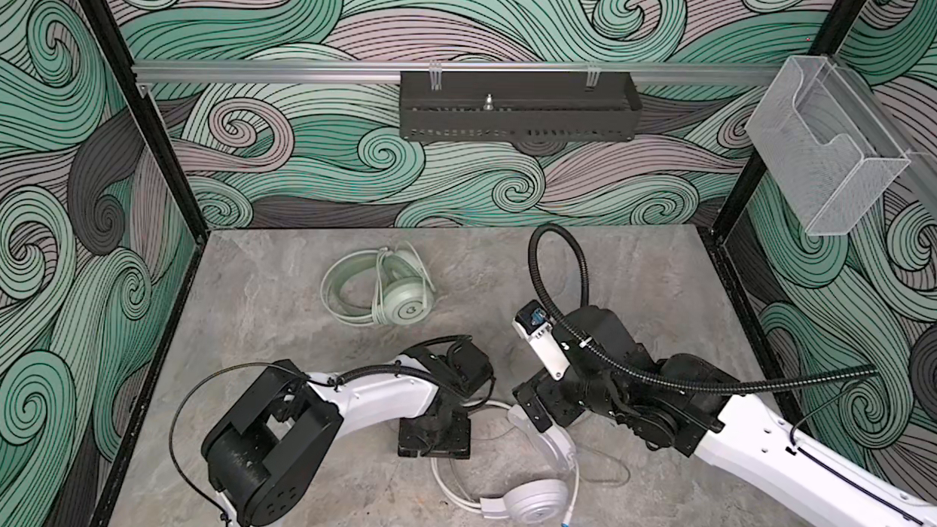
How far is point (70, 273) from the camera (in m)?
0.850
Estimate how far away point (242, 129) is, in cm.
109.9
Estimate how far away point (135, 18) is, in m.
0.924
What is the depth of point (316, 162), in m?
1.171
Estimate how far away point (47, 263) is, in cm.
80.0
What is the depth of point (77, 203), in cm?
86.9
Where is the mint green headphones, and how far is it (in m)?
(383, 287), 1.036 m
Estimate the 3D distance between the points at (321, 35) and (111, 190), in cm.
45.5
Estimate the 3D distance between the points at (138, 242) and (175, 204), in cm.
17.3
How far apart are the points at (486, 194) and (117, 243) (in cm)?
73.7
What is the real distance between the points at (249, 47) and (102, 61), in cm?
24.7
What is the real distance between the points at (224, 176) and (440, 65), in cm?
52.7
